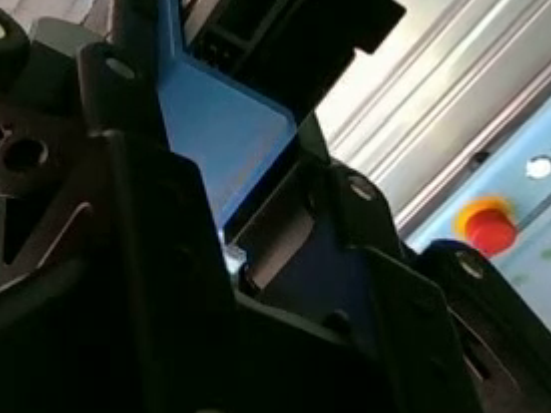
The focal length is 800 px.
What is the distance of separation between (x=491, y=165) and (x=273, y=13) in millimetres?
411

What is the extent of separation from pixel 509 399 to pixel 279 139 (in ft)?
0.175

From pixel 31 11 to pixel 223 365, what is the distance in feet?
1.388

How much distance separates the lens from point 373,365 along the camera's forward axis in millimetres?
96

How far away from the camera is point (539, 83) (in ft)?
1.755

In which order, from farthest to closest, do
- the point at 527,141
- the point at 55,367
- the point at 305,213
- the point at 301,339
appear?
the point at 527,141
the point at 305,213
the point at 301,339
the point at 55,367

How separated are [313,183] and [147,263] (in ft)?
0.188

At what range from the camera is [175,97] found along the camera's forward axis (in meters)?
0.134

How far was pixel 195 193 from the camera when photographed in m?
0.095

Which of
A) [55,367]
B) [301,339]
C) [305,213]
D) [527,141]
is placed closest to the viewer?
[55,367]

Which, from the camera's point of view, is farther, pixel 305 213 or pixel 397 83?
pixel 397 83

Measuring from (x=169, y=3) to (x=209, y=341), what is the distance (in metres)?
0.087

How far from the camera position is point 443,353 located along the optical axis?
101mm

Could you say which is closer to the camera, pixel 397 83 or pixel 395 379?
pixel 395 379

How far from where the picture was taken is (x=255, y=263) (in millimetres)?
137

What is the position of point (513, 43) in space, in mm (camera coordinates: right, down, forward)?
(146, -102, 514)

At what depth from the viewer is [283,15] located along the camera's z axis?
0.134m

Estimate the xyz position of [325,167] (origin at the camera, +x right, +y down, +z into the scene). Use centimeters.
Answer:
(0.8, -0.7, 13.8)

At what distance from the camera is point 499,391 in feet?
0.390

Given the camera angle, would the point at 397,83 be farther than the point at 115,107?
Yes

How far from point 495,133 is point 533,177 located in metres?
0.042

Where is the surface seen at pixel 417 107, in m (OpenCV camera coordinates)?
(0.091, -0.066, 0.537)

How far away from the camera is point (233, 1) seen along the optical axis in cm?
13.2
